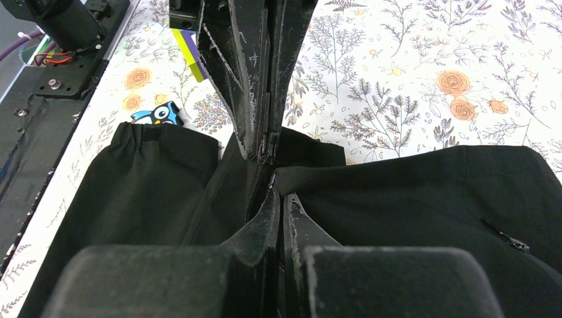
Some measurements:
Input: Farther one, the point at <332, 97> or the point at <523, 191>?
[1] the point at <332, 97> [2] the point at <523, 191>
Output: 1
Input: Out of the point at <327, 14> and the point at <368, 216>, which one is the farther away?
[1] the point at <327, 14> [2] the point at <368, 216>
Output: 1
Input: Relative to the camera, is the point at <329, 208> farther off than the point at <476, 18>?
[1] Yes [2] No
Output: 2
Input: How far does the point at <42, 303> lie from the point of view of this shot?
[1] 18.4 inches [2] 9.5 inches
Output: 2
Input: How much is the distance from the point at <476, 18> to the point at <42, 303>?
[1] 22.7 inches [2] 88.8 inches [3] 11.5 inches [4] 44.9 inches
Output: 1
